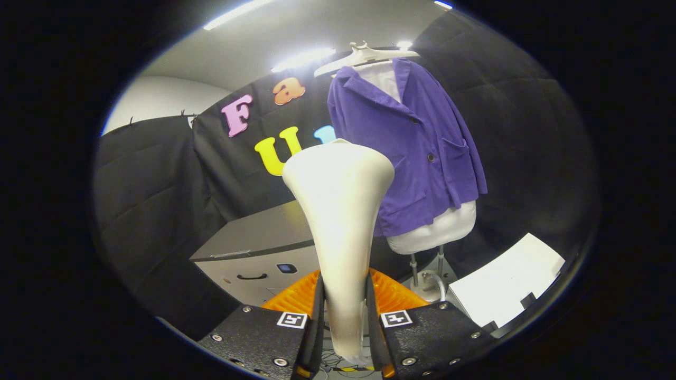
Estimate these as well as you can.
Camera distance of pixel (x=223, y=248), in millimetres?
Roughly 399 mm from the viewpoint.
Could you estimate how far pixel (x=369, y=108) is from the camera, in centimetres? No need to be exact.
The depth is 42 cm.
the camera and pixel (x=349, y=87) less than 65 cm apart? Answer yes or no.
Yes.
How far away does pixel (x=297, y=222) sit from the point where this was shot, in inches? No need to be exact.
Its depth is about 17 in.
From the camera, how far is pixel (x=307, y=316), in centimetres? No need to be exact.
Maybe 7 cm.
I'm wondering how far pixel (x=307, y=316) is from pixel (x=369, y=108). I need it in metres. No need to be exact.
About 0.50 m, straight-line.
